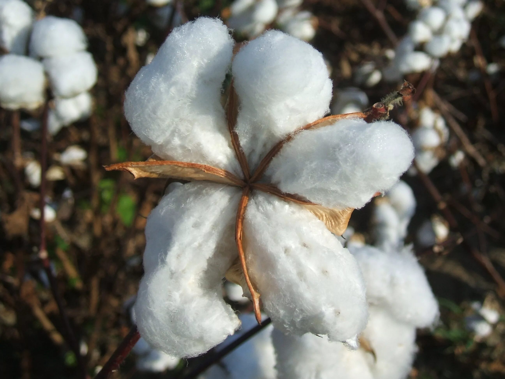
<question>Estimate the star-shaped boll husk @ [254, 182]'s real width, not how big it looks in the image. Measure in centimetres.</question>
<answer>7.5</answer>
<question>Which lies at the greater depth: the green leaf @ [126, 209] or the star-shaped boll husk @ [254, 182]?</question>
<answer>green leaf</answer>
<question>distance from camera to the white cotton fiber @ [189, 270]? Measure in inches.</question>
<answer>6.0</answer>
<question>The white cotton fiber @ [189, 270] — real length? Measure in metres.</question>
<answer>0.044</answer>
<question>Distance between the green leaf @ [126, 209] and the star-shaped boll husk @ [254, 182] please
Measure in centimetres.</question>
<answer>33.2</answer>
